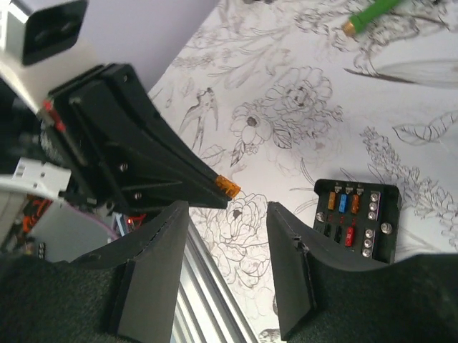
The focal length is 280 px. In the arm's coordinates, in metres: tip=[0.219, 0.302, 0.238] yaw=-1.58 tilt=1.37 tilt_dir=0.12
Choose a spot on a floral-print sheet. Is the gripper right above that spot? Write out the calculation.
Floral-print sheet: pixel (285, 103)
Where the gripper would land: (335, 261)
Offset right in the image ~ -0.037 m
Offset up in the image ~ 0.241 m
Image right, in the arm's axes = (cos(yaw), sin(yaw)) = (cos(-1.58), sin(-1.58)) = (-0.009, -1.000)
Image up, in the arm's axes = (-sin(yaw), cos(yaw)) = (1.000, -0.009)
Move = offset right * image right + offset up * image up = -0.037 * (-0.009, -1.000) + 0.241 * (1.000, -0.009) = (0.241, 0.035) m
Target = tip + move = (0.219, 0.302) + (0.241, 0.035) = (0.460, 0.337) m
Length of the move = sqrt(0.241**2 + 0.035**2) = 0.244 m
Lined up (within 0.02 m)? 0.244 >= 0.02, so no
